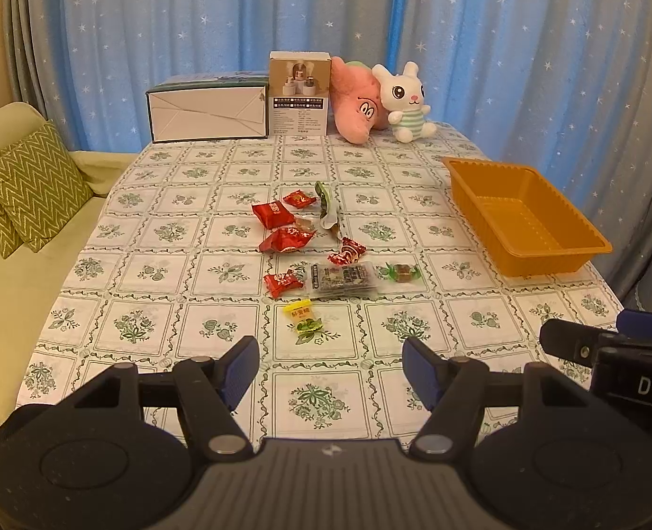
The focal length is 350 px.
**Please report the distance between the lens and the counter at pixel 160,260.**
42.8 centimetres

**what's the real distance the red-wrapped candies at pixel 282,239 to the counter at pixel 160,260**
16.5 centimetres

**Need the closer of the red-wrapped candies at pixel 282,239 and the spot at 408,196 to the camera.**
the red-wrapped candies at pixel 282,239

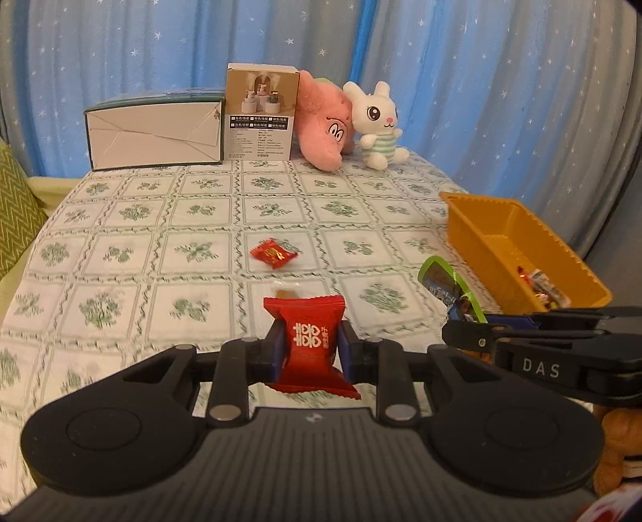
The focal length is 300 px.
**Please report the distance between the lens and the pink plush at pixel 325,129.**
54.6 centimetres

**what's the real distance the worktop at pixel 201,257 to the taller brown box at pixel 261,117**
31.4 centimetres

**Need the closer of the white rabbit at pixel 377,127 and the spot at 276,218 to the camera.**
the spot at 276,218

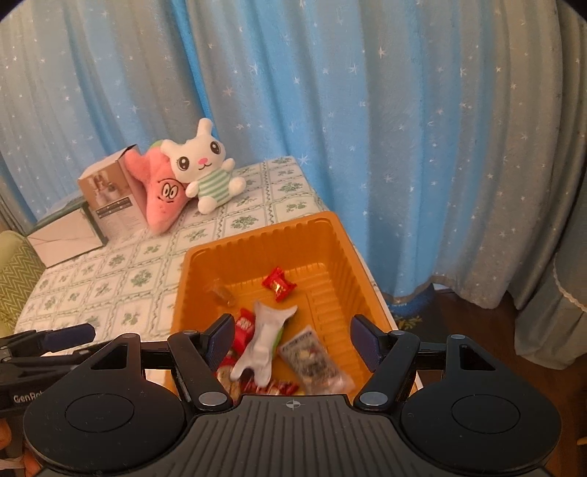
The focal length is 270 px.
**Please report the distance between the lens and the pink star plush at pixel 163,198.**
53.7 centimetres

**what's the real distance the white plush rabbit at pixel 204,165 to the ribbed orange plastic tray at pixel 332,235**
31.8 centimetres

**Need the closer of the brown cardboard box at pixel 114,195 and the starred blue curtain at pixel 367,128 to the camera.**
the brown cardboard box

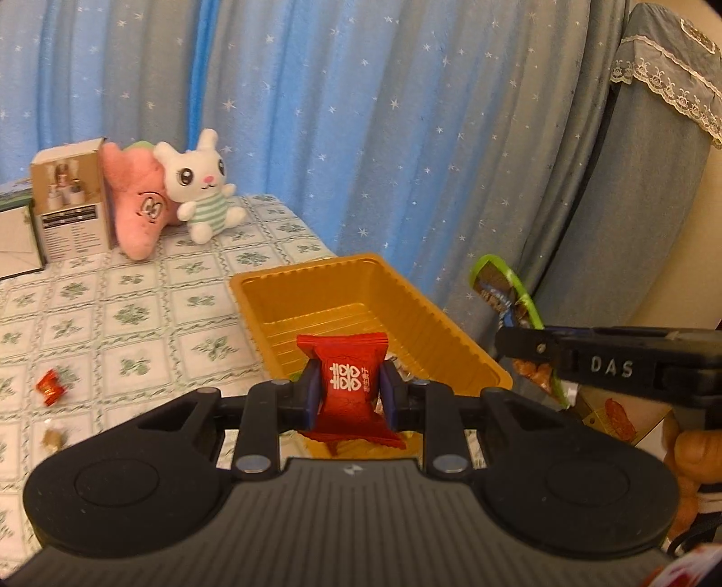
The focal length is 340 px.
**Please report the distance between the lens and the orange tray at pixel 456,337.**
35.7 centimetres

**what's the real distance the spot at 204,99 to the red candy packet at pixel 348,389**
69.2 centimetres

**Need the closer of the red candy packet at pixel 348,389 and the flowered tablecloth at pixel 136,316 to the camera.**
the red candy packet

